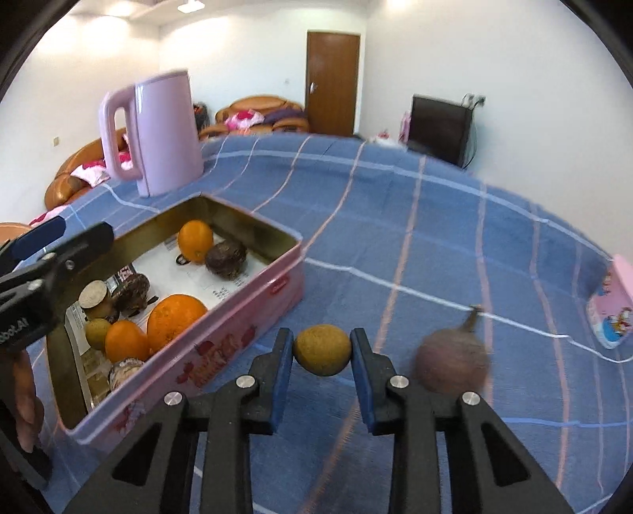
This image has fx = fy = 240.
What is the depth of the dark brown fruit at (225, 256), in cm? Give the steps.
Physical size ≈ 3.1 cm
Endpoints: (219, 276), (232, 240)
Size in pixels = sqrt((232 - 219)^2 + (276 - 240)^2) = 38 px
Distance = focal length * physical size / size in pixels = 240 * 3.1 / 38 = 19.6 cm
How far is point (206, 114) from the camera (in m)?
3.033
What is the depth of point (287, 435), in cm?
11.0
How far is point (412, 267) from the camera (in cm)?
21.4
